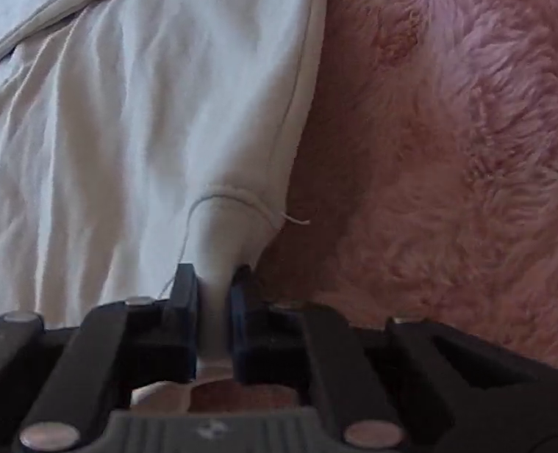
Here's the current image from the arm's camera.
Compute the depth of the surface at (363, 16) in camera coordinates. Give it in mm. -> About 250 mm.
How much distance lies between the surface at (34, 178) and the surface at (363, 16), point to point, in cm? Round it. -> Roughly 22 cm.
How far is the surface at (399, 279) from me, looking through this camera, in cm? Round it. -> Close to 20 cm.
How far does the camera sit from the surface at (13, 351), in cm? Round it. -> It's 8 cm away.
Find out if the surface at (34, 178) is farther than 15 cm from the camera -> yes
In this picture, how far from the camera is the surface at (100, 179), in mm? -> The camera is 297 mm from the surface at (100, 179).
